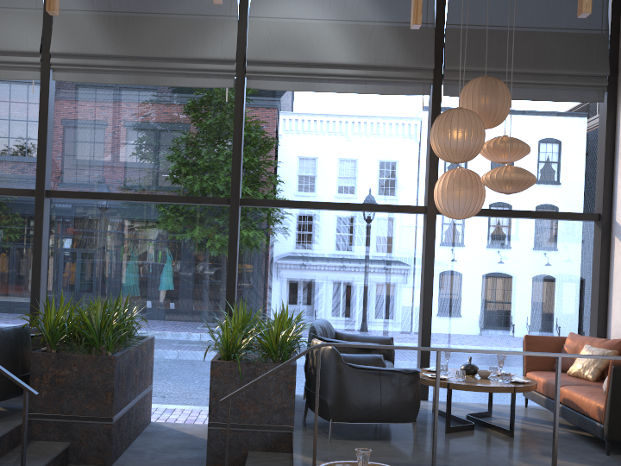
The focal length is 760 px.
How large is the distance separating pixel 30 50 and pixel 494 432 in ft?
19.6

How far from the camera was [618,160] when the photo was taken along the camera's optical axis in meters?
8.07

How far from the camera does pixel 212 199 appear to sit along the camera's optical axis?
808 centimetres

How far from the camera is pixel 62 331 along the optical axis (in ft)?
20.5

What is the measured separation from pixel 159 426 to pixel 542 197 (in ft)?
66.4

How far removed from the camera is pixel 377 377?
19.3 feet

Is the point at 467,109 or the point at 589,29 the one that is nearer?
the point at 467,109

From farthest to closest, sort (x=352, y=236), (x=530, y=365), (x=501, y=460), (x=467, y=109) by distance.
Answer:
1. (x=352, y=236)
2. (x=530, y=365)
3. (x=467, y=109)
4. (x=501, y=460)

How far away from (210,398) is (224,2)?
4281mm

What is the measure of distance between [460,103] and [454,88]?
3.65ft

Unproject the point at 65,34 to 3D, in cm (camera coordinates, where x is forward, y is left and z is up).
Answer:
(806, 259, 210)

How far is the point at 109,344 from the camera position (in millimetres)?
6213

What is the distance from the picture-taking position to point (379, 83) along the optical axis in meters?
8.17

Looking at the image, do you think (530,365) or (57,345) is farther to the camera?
(530,365)

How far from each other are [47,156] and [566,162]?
20.8 m

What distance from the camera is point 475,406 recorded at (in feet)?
25.5

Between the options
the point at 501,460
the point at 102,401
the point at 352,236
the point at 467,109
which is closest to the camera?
the point at 501,460

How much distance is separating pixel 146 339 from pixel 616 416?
4.32 m

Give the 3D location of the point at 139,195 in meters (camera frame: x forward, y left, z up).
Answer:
(8.06, 1.82, 0.40)

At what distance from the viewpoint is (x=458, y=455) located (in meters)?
5.63

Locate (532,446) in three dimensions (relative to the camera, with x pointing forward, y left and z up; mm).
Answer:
(6062, -1749, -1686)

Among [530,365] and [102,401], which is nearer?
[102,401]

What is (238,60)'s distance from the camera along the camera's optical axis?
811cm
